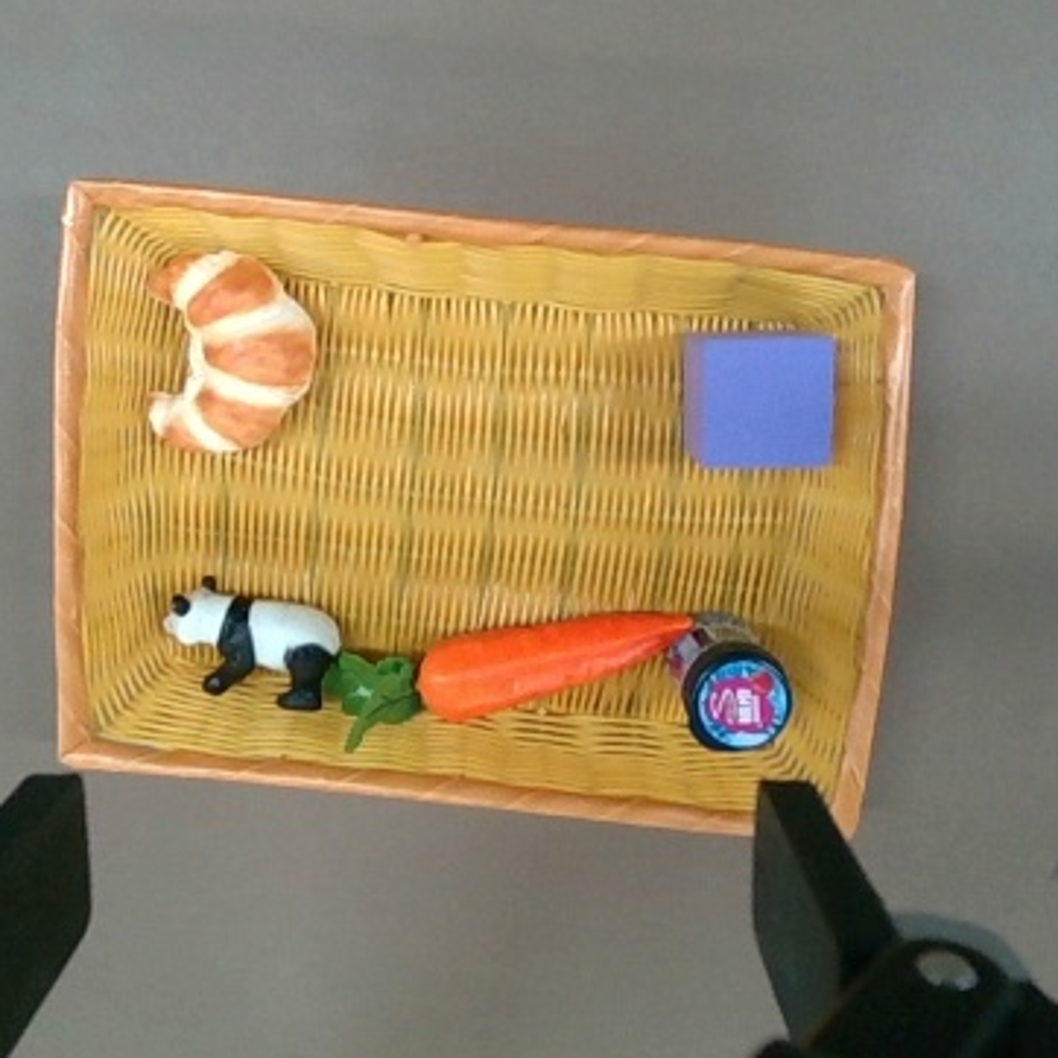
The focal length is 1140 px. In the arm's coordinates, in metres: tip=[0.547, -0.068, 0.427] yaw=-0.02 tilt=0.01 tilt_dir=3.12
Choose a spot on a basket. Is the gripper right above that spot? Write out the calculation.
Basket: pixel (477, 466)
Going straight down, the gripper lands at: (485, 466)
Offset right in the image ≈ -0.004 m
Offset up in the image ≈ 0.000 m
Image right, in the arm's axes = (cos(yaw), sin(yaw)) = (cos(-0.02), sin(-0.02)) = (1.000, -0.020)
Image up, in the arm's axes = (-sin(yaw), cos(yaw)) = (0.020, 1.000)
Move = offset right * image right + offset up * image up = -0.004 * (1.000, -0.020) + 0.000 * (0.020, 1.000) = (-0.004, 0.000) m
New position = tip + move = (0.547, -0.068) + (-0.004, 0.000) = (0.543, -0.068) m
Distance to move = sqrt((-0.004)^2 + 0.000^2) = 0.004 m
Lined up (within 0.02 m)? 0.004 < 0.02, so yes
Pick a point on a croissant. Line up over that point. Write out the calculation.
Croissant: pixel (252, 334)
Going straight down, the gripper lands at: (485, 466)
Offset right in the image ≈ -0.108 m
Offset up in the image ≈ 0.071 m
Image right, in the arm's axes = (cos(yaw), sin(yaw)) = (cos(-0.02), sin(-0.02)) = (1.000, -0.020)
Image up, in the arm's axes = (-sin(yaw), cos(yaw)) = (0.020, 1.000)
Move = offset right * image right + offset up * image up = -0.108 * (1.000, -0.020) + 0.071 * (0.020, 1.000) = (-0.107, 0.073) m
New position = tip + move = (0.547, -0.068) + (-0.107, 0.073) = (0.440, 0.005) m
Distance to move = sqrt((-0.107)^2 + 0.073^2) = 0.130 m
Already lined up (within 0.02 m)? 0.130 >= 0.02, so no
